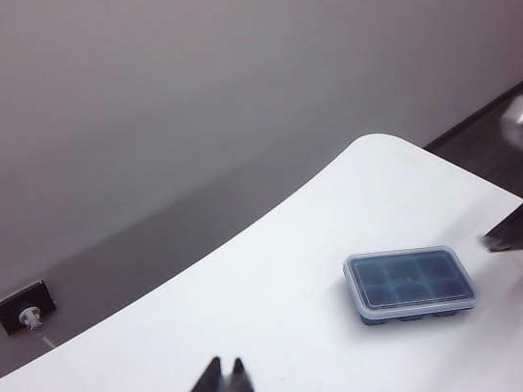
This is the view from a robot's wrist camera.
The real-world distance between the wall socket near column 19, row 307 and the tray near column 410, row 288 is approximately 0.68 m.
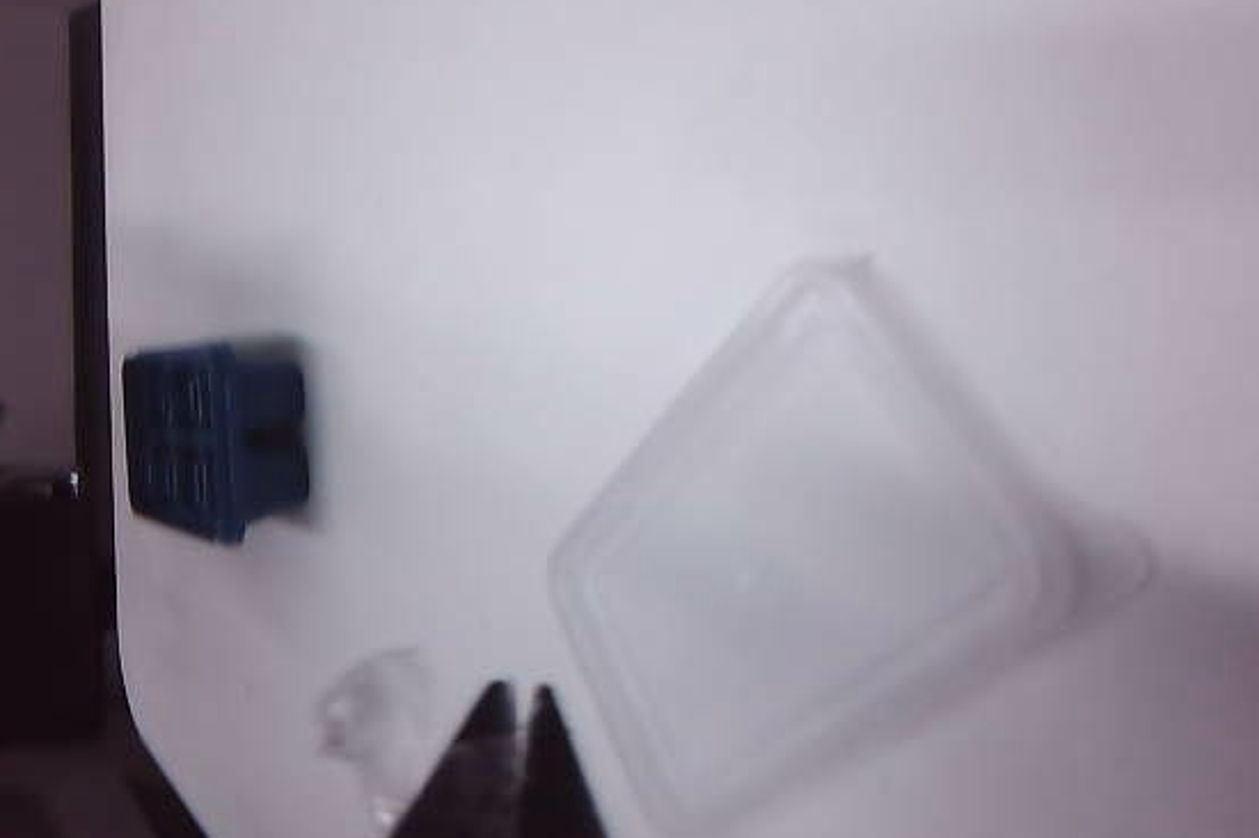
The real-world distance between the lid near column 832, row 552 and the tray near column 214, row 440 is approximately 0.24 m.
